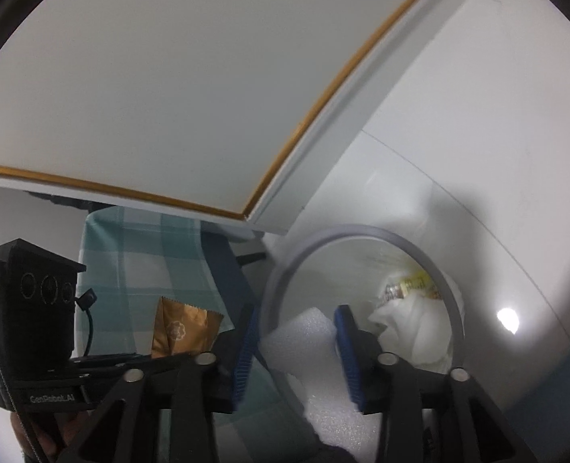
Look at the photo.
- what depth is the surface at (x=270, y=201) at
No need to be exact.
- 50 cm.
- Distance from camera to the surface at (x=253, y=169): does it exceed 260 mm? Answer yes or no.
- Yes.
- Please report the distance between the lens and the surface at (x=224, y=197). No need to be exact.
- 45 cm.
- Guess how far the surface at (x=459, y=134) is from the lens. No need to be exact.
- 33 cm.
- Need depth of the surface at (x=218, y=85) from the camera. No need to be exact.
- 30 cm.
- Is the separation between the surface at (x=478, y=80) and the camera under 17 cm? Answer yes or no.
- No.
